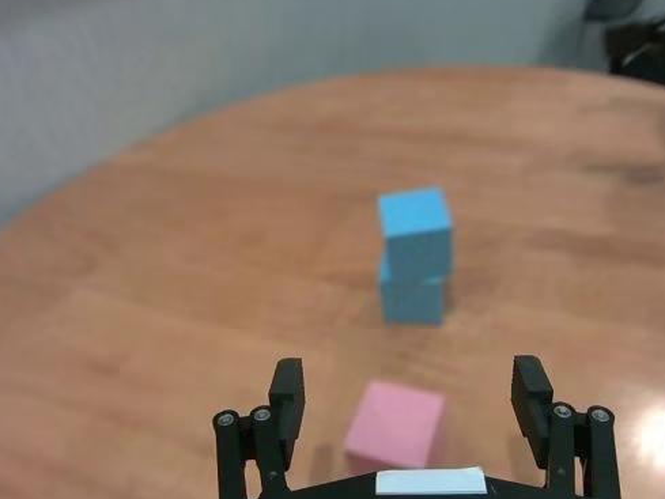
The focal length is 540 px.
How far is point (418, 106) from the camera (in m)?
0.452
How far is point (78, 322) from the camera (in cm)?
29.5
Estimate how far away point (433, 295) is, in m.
0.250
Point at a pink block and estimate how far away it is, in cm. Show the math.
Location: (395, 426)
Opposite edges: (355, 413), (436, 438)
Apparent size = √((436 - 355)² + (438 - 413)²) = 85 px
Physical size ≈ 3.0 cm
Distance from the camera = focal length · physical size / apparent size = 540 · 3.0 / 85 = 19.1 cm
